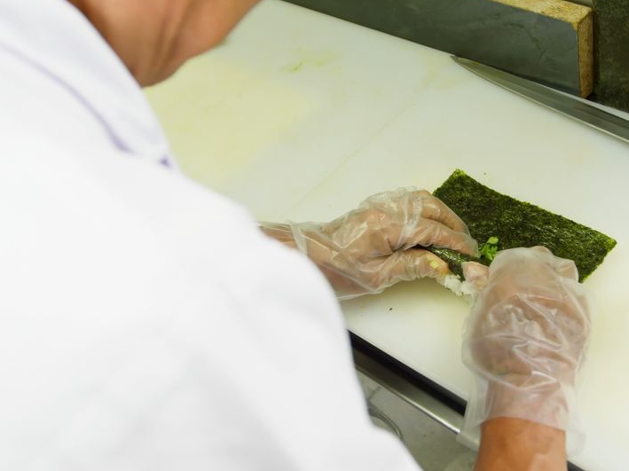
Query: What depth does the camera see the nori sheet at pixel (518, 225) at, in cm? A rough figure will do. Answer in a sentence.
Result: Measured from the camera, the nori sheet at pixel (518, 225) is 92 cm away.
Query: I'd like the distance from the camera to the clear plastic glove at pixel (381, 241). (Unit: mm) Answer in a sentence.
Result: The camera is separated from the clear plastic glove at pixel (381, 241) by 890 mm.
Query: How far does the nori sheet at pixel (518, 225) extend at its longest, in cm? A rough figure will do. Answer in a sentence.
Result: In the real world, the longest dimension of the nori sheet at pixel (518, 225) is about 18 cm.
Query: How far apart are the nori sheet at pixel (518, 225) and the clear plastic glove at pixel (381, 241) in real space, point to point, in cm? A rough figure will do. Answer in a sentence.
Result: The actual distance between the nori sheet at pixel (518, 225) and the clear plastic glove at pixel (381, 241) is close to 14 cm.
